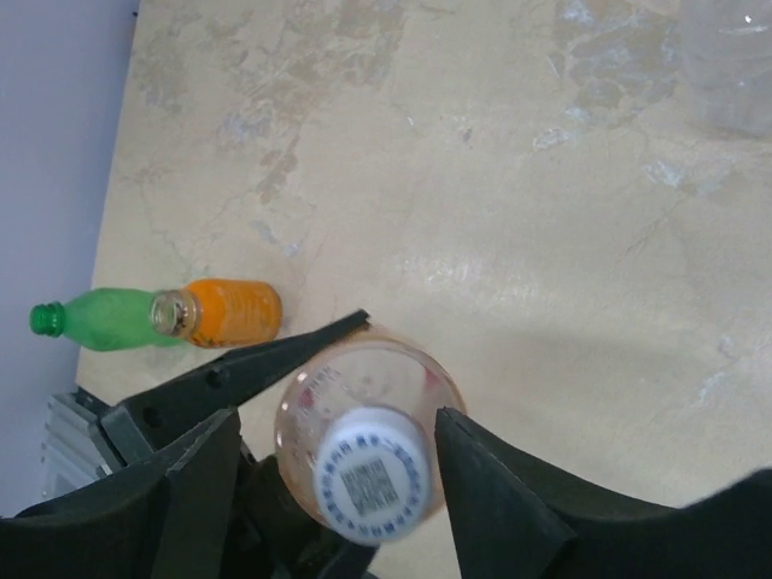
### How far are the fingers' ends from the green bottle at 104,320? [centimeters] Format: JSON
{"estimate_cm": 40}

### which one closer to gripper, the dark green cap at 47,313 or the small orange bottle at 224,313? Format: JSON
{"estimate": "small orange bottle"}

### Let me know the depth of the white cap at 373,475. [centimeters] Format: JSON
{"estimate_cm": 13}

